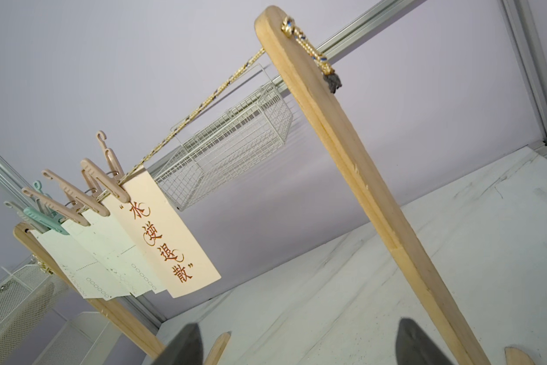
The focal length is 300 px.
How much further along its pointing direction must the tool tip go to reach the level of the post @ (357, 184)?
about 11.2 centimeters

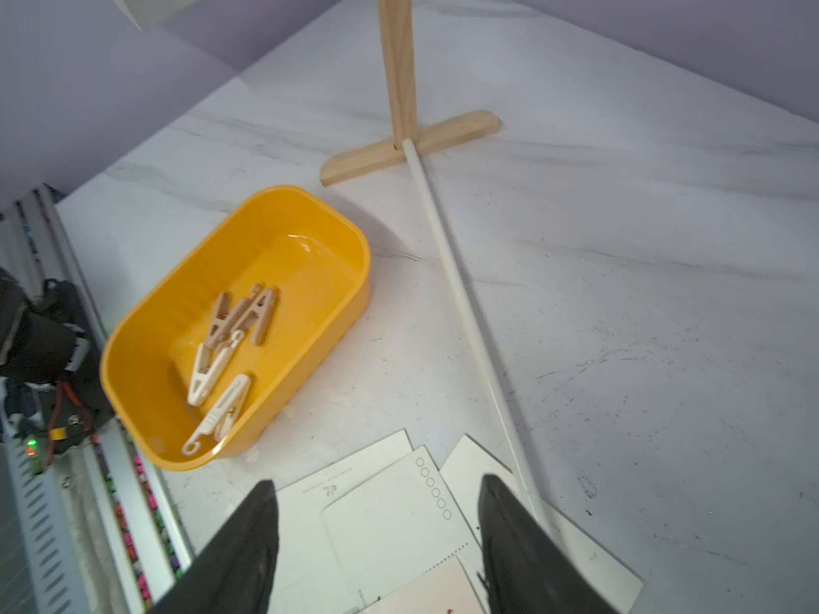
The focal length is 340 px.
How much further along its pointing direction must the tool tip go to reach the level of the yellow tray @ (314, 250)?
about 30.9 centimeters

